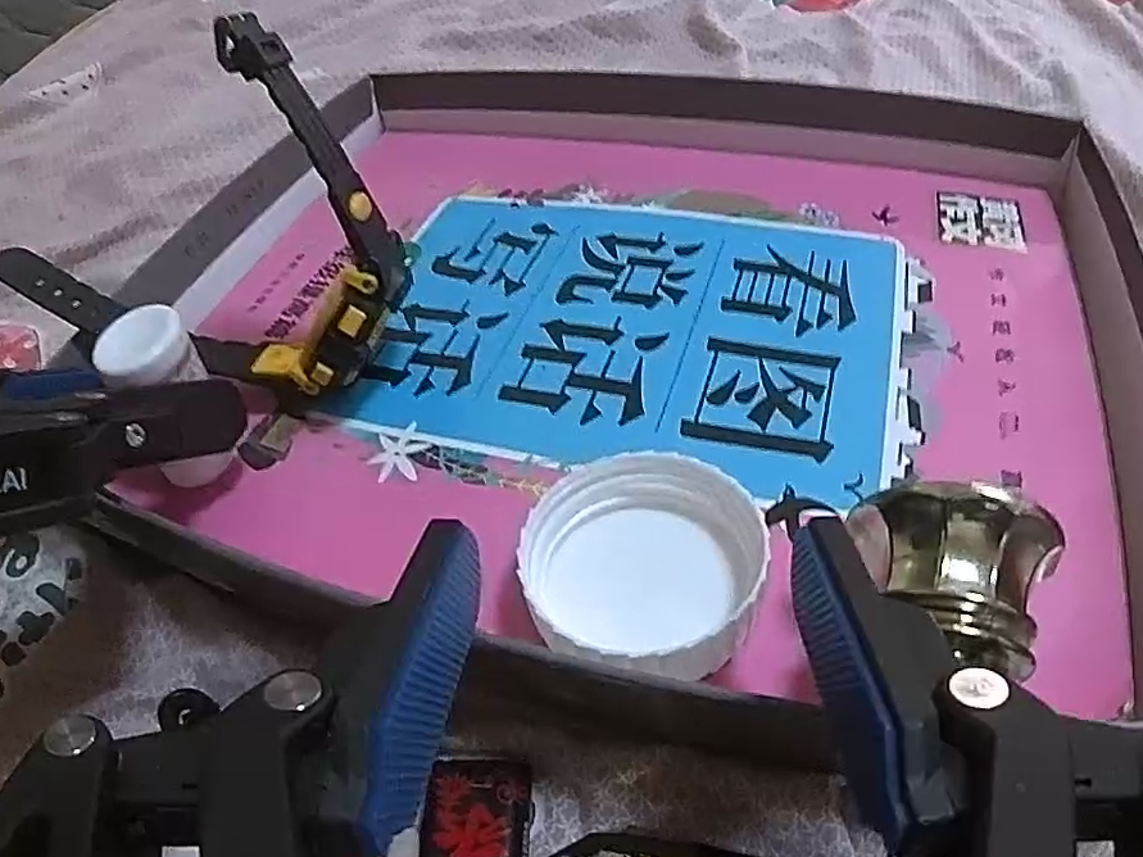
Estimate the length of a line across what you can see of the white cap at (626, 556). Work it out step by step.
True size ≈ 5.0 cm
Opposite edges: (522, 532), (762, 589)
Apparent size = √((762 - 522)² + (589 - 532)²) = 247 px
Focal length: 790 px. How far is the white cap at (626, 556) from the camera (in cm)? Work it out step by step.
Depth = focal length · true size / apparent size = 790 · 5.0 / 247 = 16.0 cm
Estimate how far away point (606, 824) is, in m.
0.134
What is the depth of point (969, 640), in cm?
11.5
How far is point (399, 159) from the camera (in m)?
0.318
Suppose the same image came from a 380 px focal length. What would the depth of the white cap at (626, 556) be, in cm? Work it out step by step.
Depth = focal length · true size / apparent size = 380 · 5.0 / 247 = 7.7 cm
